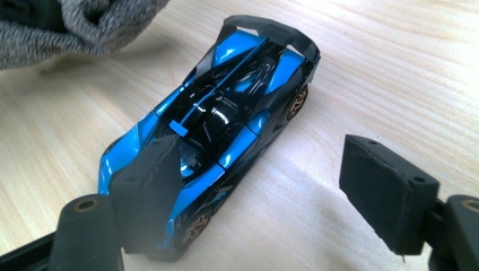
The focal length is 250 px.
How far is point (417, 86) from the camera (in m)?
0.150
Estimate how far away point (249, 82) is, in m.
0.134
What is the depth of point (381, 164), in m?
0.072
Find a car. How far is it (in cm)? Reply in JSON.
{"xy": [215, 124], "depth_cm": 12.4}
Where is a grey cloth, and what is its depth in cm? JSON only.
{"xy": [31, 44], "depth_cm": 16.2}
